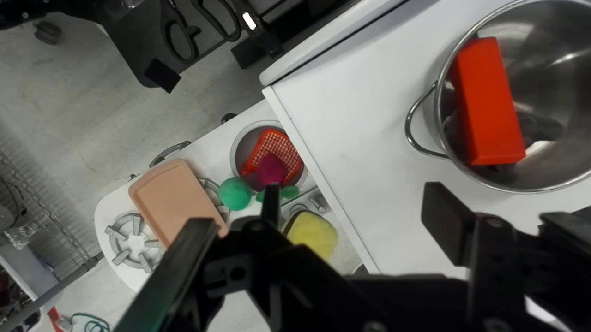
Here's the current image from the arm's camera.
Prompt: Going by depth from the camera, is point x=120, y=257 the nearer one relative to the red block at pixel x=491, y=103?
(1) No (2) Yes
Response: (1)

Prompt: Is it point x=99, y=56 or the silver pot at pixel x=553, y=78 that's farther from the camera?
(1) the silver pot at pixel x=553, y=78 (2) point x=99, y=56
Response: (2)

Prompt: Determine the distance from the red block at pixel x=491, y=103 to the silver pot at pixel x=553, y=78.
(1) 6 cm (2) 4 cm
Response: (1)

